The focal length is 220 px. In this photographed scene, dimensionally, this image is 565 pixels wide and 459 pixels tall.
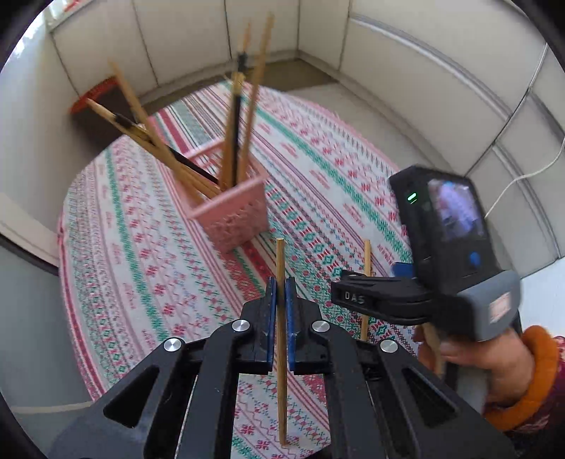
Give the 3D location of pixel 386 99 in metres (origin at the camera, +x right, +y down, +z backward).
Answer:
(0.419, -0.532, -0.692)

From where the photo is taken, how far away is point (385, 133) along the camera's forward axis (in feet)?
2.40

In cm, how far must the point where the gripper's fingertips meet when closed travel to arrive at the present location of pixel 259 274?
11.2

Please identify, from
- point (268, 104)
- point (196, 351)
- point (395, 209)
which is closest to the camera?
point (196, 351)

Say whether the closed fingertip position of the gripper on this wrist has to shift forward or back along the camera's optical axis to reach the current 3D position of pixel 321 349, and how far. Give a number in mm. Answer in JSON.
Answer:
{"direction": "back", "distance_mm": 60}

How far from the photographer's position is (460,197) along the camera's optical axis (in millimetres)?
103

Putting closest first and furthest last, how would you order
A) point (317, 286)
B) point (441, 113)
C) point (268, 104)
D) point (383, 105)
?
point (317, 286)
point (268, 104)
point (441, 113)
point (383, 105)

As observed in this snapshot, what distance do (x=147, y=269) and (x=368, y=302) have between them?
25.5 cm

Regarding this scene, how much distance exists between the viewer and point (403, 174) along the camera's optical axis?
0.11 m

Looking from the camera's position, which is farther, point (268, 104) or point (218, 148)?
point (268, 104)

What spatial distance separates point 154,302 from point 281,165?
252 millimetres

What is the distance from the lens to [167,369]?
0.165 ft

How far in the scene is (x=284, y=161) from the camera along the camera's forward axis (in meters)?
0.31

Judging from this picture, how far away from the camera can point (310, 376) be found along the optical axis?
18.9cm

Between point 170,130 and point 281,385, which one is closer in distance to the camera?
point 281,385

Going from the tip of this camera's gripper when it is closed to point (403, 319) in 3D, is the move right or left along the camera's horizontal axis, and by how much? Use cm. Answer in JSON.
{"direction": "right", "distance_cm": 6.7}

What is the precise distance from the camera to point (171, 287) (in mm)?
230

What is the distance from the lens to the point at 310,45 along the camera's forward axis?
2.797 ft

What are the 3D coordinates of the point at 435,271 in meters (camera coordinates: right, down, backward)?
(0.074, 0.020, -0.086)

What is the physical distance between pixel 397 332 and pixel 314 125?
342 mm

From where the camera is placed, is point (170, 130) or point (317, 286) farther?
point (170, 130)

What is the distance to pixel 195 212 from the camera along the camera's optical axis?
180mm

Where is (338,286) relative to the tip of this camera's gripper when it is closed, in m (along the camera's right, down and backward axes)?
(0.040, 0.006, -0.020)

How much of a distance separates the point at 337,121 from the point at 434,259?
342 mm

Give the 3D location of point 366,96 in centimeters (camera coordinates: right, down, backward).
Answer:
(38.1, -61.1, -80.6)

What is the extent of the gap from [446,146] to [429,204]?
0.72 m

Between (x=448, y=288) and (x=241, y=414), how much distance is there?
0.752 ft
